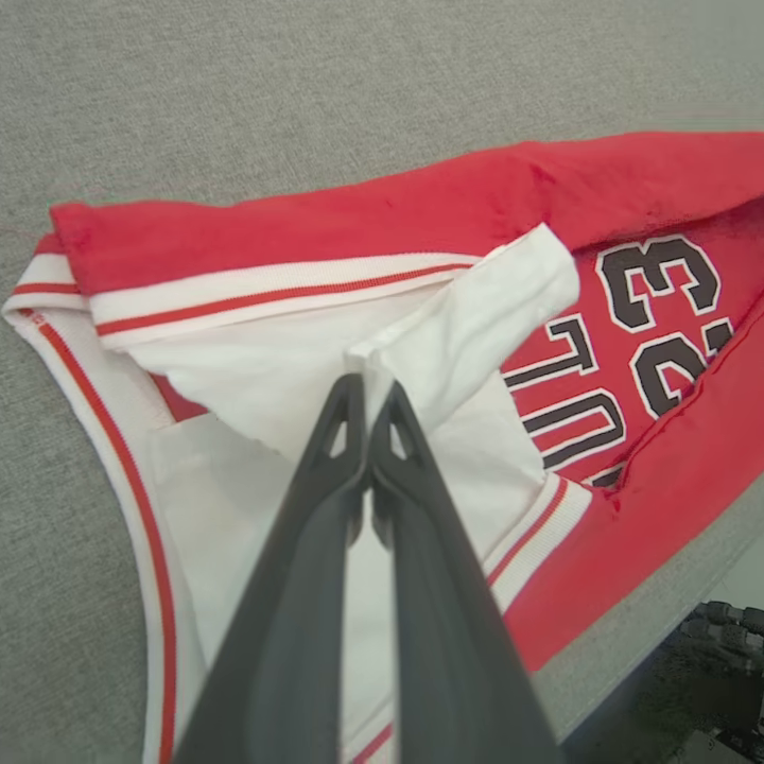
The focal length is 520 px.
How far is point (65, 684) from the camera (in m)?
0.140
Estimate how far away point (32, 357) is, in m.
0.159
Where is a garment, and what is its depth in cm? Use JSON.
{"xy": [194, 293], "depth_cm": 16.4}
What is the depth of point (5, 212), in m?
0.170
